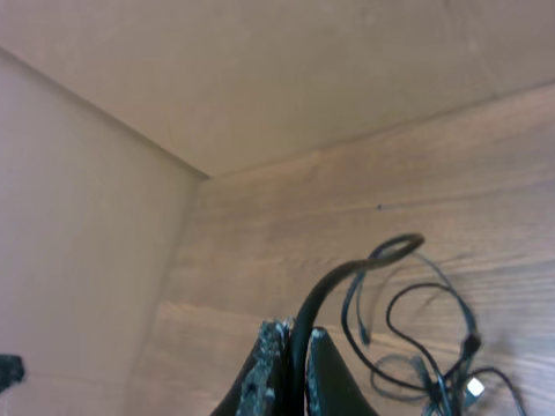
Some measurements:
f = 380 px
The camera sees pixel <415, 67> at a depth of 56 cm.
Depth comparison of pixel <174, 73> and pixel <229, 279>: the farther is pixel <229, 279>.
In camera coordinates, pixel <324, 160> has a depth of 81 cm.
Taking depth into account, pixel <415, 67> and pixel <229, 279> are 59 cm apart.
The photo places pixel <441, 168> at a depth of 58 cm.
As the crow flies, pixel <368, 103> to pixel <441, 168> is 18 cm.
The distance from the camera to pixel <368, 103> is 66 cm.
